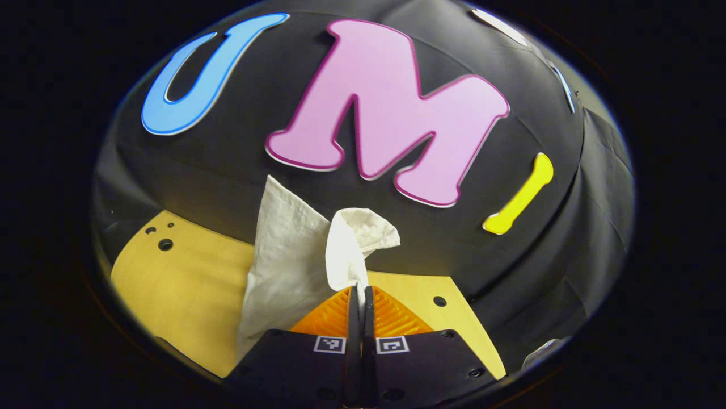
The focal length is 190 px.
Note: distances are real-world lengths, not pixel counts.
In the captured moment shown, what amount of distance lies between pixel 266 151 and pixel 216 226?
30.0 cm

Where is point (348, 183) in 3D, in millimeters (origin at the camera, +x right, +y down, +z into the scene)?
(-22, -48, 297)

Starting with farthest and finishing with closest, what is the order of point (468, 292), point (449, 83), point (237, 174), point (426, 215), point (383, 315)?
point (468, 292), point (426, 215), point (237, 174), point (449, 83), point (383, 315)

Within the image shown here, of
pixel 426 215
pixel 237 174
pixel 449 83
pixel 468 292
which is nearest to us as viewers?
pixel 449 83

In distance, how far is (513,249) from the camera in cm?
49.6

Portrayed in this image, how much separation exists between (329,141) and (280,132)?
0.252 ft

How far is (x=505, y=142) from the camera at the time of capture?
0.25 meters

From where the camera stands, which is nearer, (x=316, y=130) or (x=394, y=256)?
(x=316, y=130)

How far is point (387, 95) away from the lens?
20.7cm

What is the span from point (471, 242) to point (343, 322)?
48.1 centimetres

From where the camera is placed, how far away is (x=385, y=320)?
8.7cm

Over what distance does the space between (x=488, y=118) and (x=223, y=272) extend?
0.66 metres

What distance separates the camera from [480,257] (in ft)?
1.65

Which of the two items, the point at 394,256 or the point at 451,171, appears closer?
the point at 451,171

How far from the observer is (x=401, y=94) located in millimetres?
205

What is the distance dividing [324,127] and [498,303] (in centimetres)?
100.2

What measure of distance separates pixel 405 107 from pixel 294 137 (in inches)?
6.72

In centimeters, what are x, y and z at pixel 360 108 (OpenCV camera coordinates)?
(-0.2, -15.8, 21.8)

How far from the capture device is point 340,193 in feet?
1.02

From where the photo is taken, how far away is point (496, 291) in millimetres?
595

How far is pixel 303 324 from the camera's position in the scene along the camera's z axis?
79 mm

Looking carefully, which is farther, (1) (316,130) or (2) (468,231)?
(2) (468,231)

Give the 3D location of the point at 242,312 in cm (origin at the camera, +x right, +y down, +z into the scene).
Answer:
(-23.3, 22.9, 24.1)
